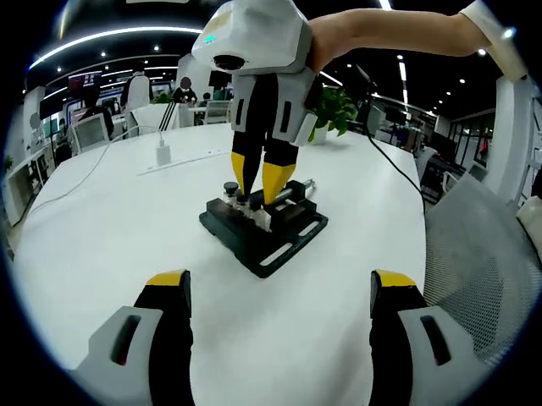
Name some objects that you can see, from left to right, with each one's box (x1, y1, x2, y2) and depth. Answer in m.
1. white power adapter: [156, 139, 171, 167], 0.383 m
2. black tool holder: [200, 181, 328, 278], 0.248 m
3. white office chair: [203, 101, 230, 124], 2.816 m
4. computer monitor: [208, 70, 232, 89], 3.256 m
5. small vial: [223, 182, 239, 206], 0.210 m
6. small vial: [235, 189, 250, 217], 0.204 m
7. small vial: [249, 199, 271, 232], 0.198 m
8. green potted plant: [308, 87, 356, 144], 0.667 m
9. computer monitor: [385, 108, 406, 125], 3.887 m

